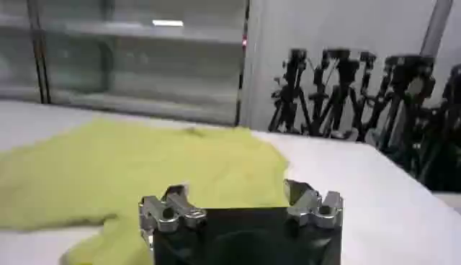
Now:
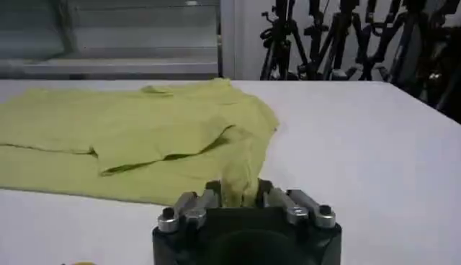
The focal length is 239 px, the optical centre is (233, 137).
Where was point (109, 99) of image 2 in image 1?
[159, 131]
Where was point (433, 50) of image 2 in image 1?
[415, 124]
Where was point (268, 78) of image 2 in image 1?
[276, 130]
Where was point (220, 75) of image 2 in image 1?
[237, 124]
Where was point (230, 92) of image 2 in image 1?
[251, 138]
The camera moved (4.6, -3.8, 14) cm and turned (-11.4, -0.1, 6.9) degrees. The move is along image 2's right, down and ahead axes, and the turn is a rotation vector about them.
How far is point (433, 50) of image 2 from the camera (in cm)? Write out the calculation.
In image 1: (415, 124)
Lens distortion: small
Without the rotation = (415, 124) rotated by (11.4, 0.1, -6.9) degrees = (417, 52)
Shift in x = 417 - 433 = -16 px
Pixels from centre = 417 - 233 = 184 px
Depth = (focal length * move right - pixels from centre * move ahead) / shift = (239 * 4.6 - 184 * 14) / (-16) = (1099.4 - 2576) / (-16) = -1476.6 / (-16) = 92.3 cm
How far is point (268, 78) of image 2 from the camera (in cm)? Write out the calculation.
In image 1: (276, 130)
Lens distortion: small
Without the rotation = (276, 130) rotated by (11.4, 0.1, -6.9) degrees = (274, 76)
Shift in x = 274 - 268 = 6 px, too small to triangulate
Estimated depth: about 107.1 cm
